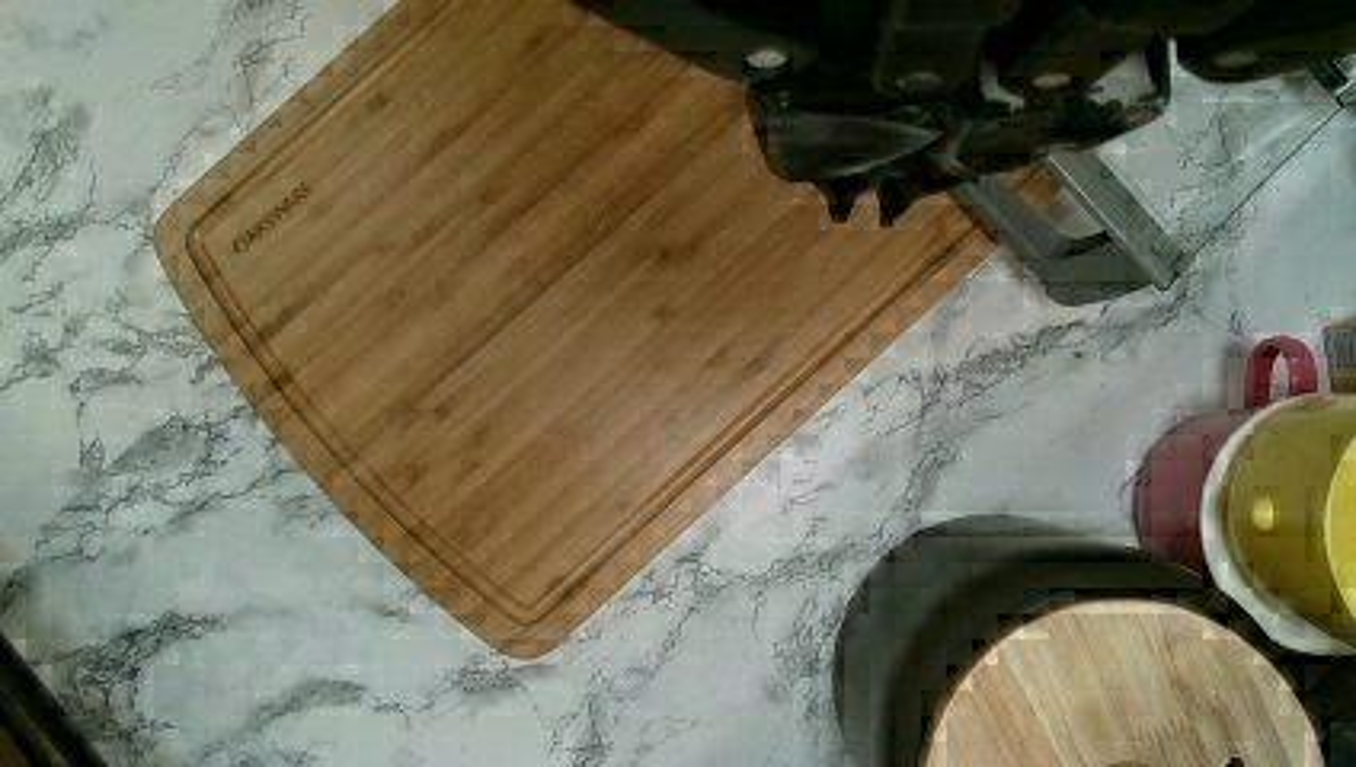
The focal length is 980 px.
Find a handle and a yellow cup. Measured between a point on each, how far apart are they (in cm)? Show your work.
Handle: pixel (1072, 241), depth ~ 47.3 cm
Yellow cup: pixel (1296, 512), depth ~ 36.5 cm
Difference across the image ~ 12.2 cm
Depth difference = 47.3 - 36.5 = 10.8 cm
Straight-line distance = sqrt(difference across the image**2 + depth difference**2) = sqrt(12.2**2 + 10.8**2) = 16.3 cm
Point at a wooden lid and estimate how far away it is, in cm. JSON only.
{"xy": [1104, 688], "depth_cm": 35.7}
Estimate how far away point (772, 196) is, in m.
0.49
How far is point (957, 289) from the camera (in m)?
0.51
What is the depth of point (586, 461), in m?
0.49
